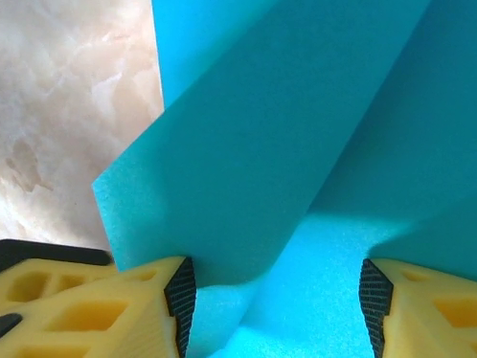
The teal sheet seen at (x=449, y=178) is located 5 cm from the end effector's fingertips.
